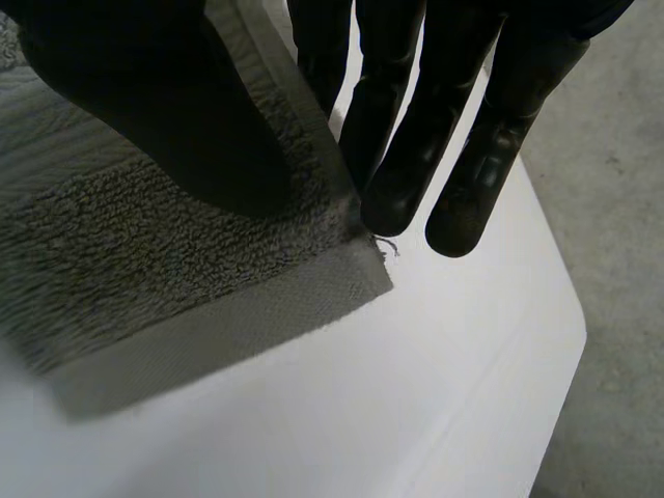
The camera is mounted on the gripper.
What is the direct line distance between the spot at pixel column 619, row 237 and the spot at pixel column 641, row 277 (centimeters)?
About 6.4 centimeters
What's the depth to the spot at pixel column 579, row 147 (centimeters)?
About 56.3 centimeters
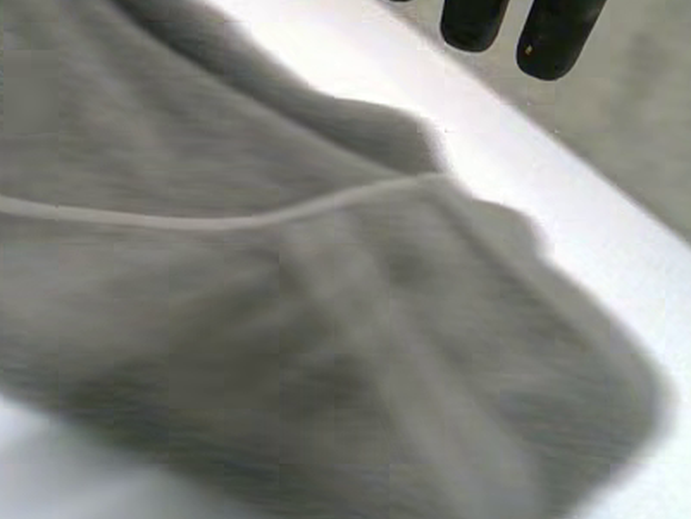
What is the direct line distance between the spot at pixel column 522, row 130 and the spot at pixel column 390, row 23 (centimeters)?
About 19.0 centimeters
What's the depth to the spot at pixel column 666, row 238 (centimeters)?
About 63.6 centimeters
